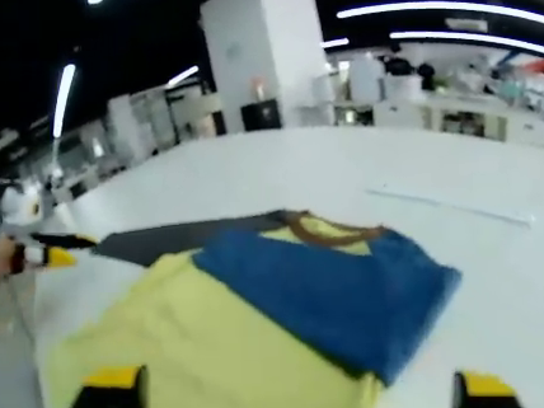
Prompt: what is distance of the surface at (x=92, y=167) to the camera
Response: about 472.5 centimeters

Prompt: What depth would a depth sensor at the camera report for the brown neckline at (x=322, y=230)?
Response: about 34.5 centimeters

Prompt: How far off is the surface at (x=439, y=243) from the dark sheet at (x=182, y=237)?
Response: about 39.3 centimeters

Prompt: How far away does the dark sheet at (x=182, y=237) sit from the point where this was shot?
Response: about 43.9 centimeters

Prompt: Looking at this photo, what's the depth of the surface at (x=172, y=209)?
Response: about 59.3 centimeters

